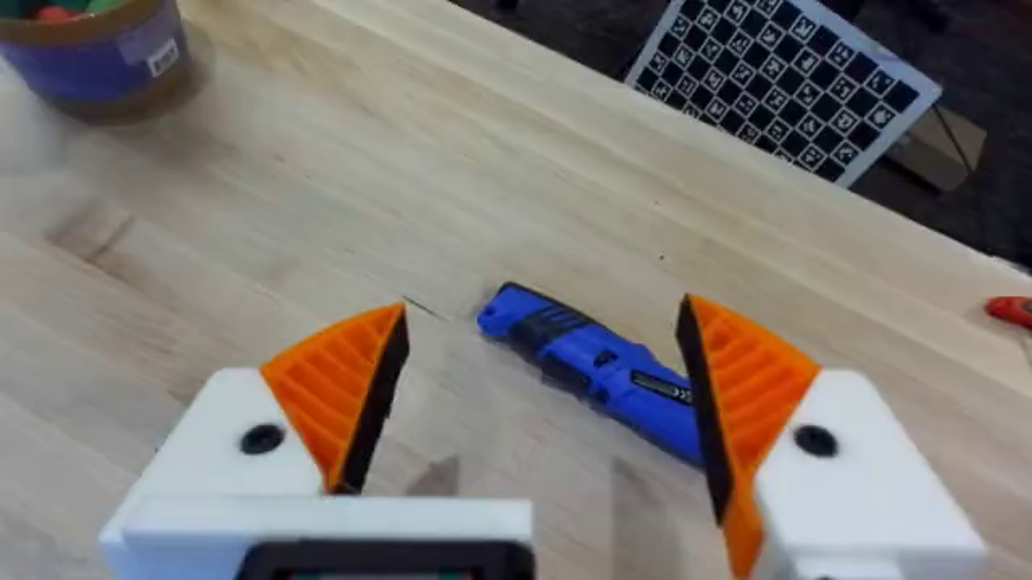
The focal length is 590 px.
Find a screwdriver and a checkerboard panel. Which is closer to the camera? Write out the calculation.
Screwdriver: at (587, 366), depth ≈ 39.2 cm
Checkerboard panel: at (774, 81), depth ≈ 140.9 cm
Depths: 39.2 < 140.9
Answer: screwdriver
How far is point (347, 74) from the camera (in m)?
0.542
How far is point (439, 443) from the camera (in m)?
0.388
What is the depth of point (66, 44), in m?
0.403
